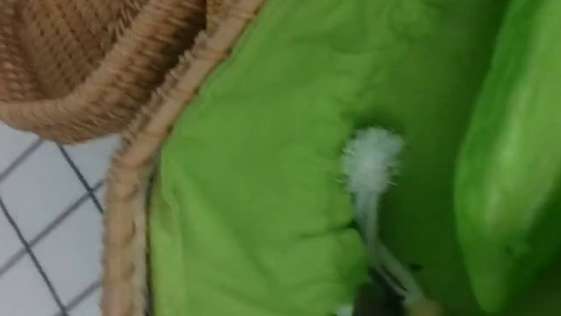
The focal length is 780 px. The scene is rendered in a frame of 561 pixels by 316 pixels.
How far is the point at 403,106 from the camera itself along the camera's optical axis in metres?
0.292

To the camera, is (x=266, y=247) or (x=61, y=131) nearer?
(x=266, y=247)

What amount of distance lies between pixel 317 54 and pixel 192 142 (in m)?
0.057

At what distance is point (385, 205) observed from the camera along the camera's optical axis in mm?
298

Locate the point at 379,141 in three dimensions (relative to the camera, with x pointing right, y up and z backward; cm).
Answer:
(3.7, 0.6, -29.2)

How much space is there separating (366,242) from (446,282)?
33mm

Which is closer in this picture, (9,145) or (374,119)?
(374,119)

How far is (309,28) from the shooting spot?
0.261m

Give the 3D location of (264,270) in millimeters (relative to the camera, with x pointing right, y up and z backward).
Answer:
(-6, -39, -269)

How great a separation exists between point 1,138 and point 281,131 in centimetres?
20.4

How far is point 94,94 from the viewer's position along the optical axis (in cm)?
30.8

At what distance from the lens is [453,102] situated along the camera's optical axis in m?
0.284

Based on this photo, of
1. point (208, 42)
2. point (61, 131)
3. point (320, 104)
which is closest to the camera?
point (208, 42)

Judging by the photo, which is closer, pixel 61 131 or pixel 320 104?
pixel 320 104

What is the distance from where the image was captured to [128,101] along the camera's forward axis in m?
0.310

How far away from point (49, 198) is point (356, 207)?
183 millimetres

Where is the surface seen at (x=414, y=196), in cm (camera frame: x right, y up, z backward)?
(5.1, -1.5, -29.3)

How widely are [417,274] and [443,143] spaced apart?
0.051 meters

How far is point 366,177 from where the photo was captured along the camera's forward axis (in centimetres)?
29.2

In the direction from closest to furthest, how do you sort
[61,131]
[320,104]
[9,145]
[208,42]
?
1. [208,42]
2. [320,104]
3. [61,131]
4. [9,145]

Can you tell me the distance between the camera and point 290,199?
0.282 m

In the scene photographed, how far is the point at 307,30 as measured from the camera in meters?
0.261
